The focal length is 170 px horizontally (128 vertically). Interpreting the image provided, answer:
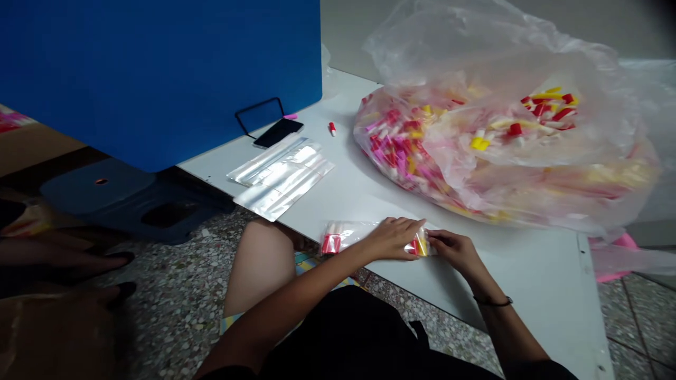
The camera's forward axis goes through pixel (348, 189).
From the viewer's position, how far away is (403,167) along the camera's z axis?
0.377 metres

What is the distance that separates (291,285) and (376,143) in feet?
1.304

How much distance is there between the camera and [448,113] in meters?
0.341

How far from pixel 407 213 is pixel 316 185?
23.6 cm

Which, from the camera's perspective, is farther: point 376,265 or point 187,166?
point 187,166

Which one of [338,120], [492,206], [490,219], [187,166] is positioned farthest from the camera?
[338,120]

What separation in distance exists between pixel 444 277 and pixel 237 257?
422 mm

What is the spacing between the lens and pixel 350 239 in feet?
1.109

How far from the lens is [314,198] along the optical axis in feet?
1.250

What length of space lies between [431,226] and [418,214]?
46 mm

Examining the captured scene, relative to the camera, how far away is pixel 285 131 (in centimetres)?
50.5

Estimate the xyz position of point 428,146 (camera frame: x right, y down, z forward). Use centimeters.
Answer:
(14.7, -10.4, 30.4)

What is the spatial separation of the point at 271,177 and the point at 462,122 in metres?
0.445

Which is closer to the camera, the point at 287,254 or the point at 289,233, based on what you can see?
the point at 287,254

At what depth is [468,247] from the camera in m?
0.292

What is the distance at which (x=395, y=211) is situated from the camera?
39.5 cm

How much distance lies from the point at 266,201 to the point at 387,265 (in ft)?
0.977

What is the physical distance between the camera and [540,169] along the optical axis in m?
0.281

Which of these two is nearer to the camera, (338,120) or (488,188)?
(488,188)

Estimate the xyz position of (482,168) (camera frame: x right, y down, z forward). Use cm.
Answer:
(28.5, -5.7, 35.2)

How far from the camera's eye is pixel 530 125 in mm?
340

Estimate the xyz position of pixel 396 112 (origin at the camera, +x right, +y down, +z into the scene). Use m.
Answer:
(0.112, -0.237, 0.386)

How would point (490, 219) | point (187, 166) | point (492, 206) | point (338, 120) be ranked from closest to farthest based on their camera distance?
point (492, 206) < point (490, 219) < point (187, 166) < point (338, 120)
